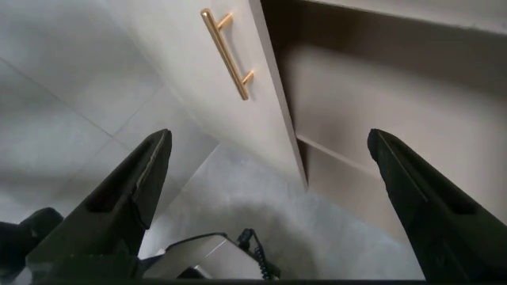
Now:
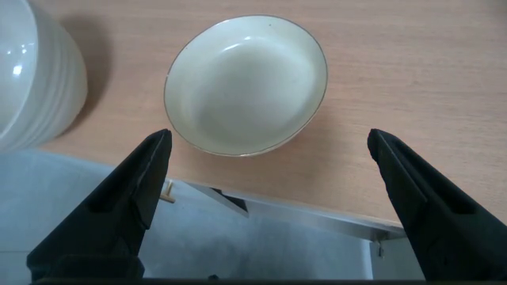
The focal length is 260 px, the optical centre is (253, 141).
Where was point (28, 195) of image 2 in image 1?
[121, 80]
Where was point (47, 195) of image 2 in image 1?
[135, 89]
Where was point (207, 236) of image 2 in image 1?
[256, 200]
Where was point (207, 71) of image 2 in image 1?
out of view
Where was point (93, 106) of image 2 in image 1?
out of view
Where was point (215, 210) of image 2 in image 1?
[272, 179]
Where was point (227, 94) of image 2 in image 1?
out of view
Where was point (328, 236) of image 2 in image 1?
[392, 253]
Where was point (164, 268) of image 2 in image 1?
[203, 214]
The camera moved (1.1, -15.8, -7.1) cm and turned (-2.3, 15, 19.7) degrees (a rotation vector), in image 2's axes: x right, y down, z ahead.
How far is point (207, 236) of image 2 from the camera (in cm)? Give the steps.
In image 1: (256, 200)
Lens distortion: small
Corrected for the turn = (256, 200) rotated by (2.3, -15, -19.7) degrees = (207, 198)
Shift in y = 198 - 236 = -38 px
Pixels from centre = 198 - 141 = 57 px
Depth = (focal length * move down - pixels from centre * move ahead) / shift = (260 * (-15.8) - 57 * (-7.1)) / (-38) = (-4108 - (-404.7)) / (-38) = -3703.3 / (-38) = 97.5 cm
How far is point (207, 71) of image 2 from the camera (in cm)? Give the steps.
In image 1: out of view, so can't triangulate
Depth ≈ 23.9 cm
